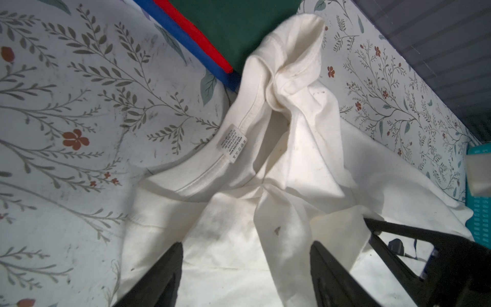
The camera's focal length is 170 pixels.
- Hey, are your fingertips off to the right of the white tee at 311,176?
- No.
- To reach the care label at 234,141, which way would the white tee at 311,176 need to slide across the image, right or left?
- Left.
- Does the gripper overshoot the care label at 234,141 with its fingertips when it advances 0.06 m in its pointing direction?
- No.
